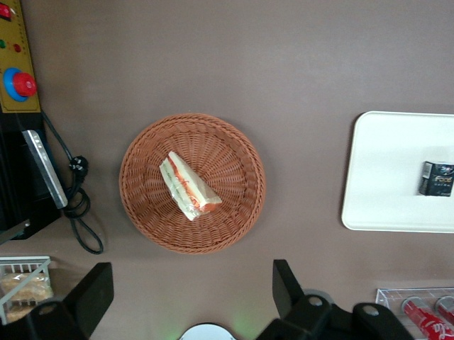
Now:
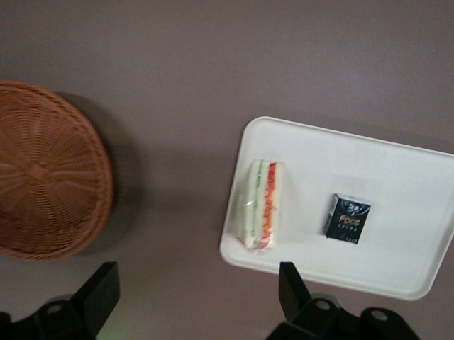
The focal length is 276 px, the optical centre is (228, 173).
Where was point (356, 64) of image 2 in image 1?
[434, 61]
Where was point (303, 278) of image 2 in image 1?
[406, 231]
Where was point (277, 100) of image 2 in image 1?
[376, 98]
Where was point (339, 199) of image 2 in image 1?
[433, 164]
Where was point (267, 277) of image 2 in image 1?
[378, 235]
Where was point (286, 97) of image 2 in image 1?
[383, 94]
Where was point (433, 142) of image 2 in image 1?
out of view
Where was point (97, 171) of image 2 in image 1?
[244, 173]
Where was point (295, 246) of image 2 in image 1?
[398, 207]
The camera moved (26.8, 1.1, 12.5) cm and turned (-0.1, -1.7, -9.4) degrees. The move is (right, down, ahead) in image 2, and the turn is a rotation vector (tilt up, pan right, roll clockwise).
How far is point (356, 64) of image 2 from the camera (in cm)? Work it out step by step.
Same point in image 1: (434, 61)
Lens distortion: small
With the camera's turn undone = (434, 61) rotated by (0.1, 1.7, 9.4) degrees = (463, 94)
Shift in x = 463 - 356 = 107 px
Pixels from centre = 463 - 228 = 235 px
Depth = (focal length * move right - pixels from centre * move ahead) / shift = (276 * 26.8 - 235 * 12.5) / 107 = (7396.8 - 2937.5) / 107 = 4459.3 / 107 = 41.7 cm
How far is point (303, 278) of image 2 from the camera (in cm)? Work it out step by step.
Same point in image 1: (406, 231)
Lens distortion: small
With the camera's turn undone = (406, 231) rotated by (0.1, 1.7, 9.4) degrees = (406, 261)
Shift in x = 406 - 303 = 103 px
Pixels from centre = 406 - 228 = 178 px
Depth = (focal length * move right - pixels from centre * move ahead) / shift = (276 * 26.8 - 178 * 12.5) / 103 = (7396.8 - 2225) / 103 = 5171.8 / 103 = 50.2 cm
